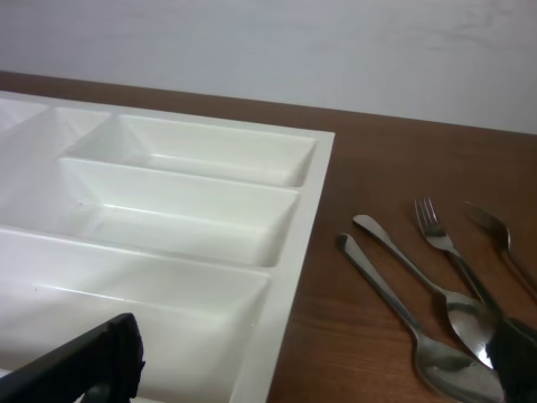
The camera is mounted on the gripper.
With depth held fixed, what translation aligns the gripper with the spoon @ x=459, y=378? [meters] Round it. right: 0.10; down: 0.15
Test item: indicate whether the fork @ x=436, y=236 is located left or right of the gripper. right
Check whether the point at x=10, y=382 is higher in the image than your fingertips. no
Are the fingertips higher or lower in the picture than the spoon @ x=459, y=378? higher
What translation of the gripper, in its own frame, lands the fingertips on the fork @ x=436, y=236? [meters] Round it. right: 0.12; down: 0.12; forward: 0.25
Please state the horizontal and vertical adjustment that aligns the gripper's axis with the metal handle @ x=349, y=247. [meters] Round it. right: 0.03; down: 0.12
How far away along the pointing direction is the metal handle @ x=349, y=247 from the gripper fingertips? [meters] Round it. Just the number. 0.23
